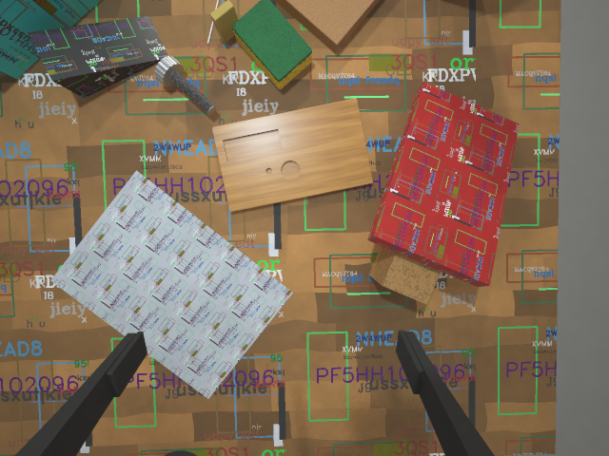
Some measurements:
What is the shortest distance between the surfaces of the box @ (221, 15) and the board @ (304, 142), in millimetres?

118 millimetres

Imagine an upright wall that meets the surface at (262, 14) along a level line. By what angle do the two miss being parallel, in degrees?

90°

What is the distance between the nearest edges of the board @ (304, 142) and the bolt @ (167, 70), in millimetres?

16 millimetres

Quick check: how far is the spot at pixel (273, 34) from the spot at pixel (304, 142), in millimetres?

148 millimetres

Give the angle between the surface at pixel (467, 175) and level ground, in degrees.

20°

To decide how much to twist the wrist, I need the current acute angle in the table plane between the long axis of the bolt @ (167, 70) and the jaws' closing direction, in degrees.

42°

